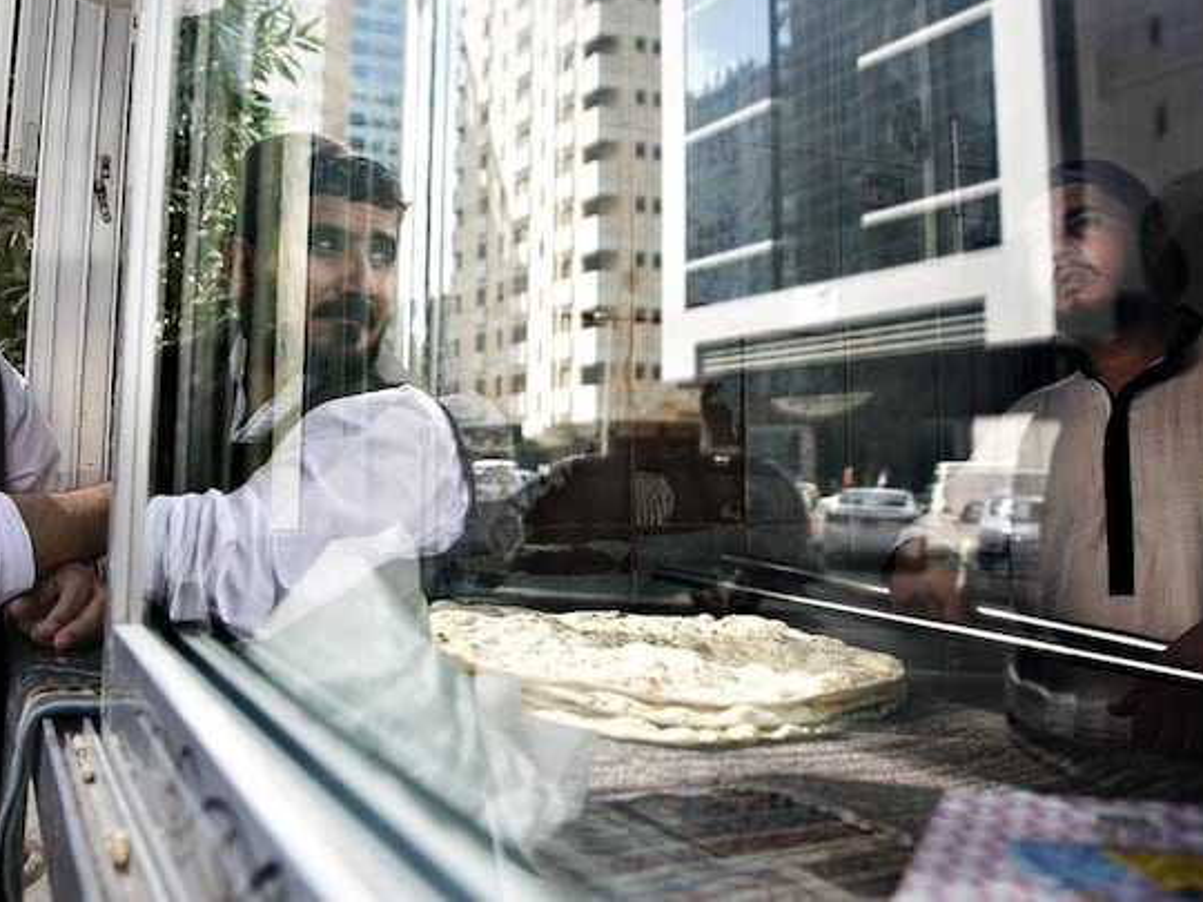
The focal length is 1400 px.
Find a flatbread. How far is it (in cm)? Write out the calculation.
Pixel: (671, 673)
Edges: (435, 638), (903, 695)
Size in pixels = √((903 - 435)² + (695 - 638)²) = 471 px
True size ≈ 42.0 cm
Depth = focal length · true size / size in pixels = 1400 · 42.0 / 471 = 124.8 cm
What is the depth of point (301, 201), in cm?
121.2
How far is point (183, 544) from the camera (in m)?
1.198
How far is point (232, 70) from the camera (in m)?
1.348
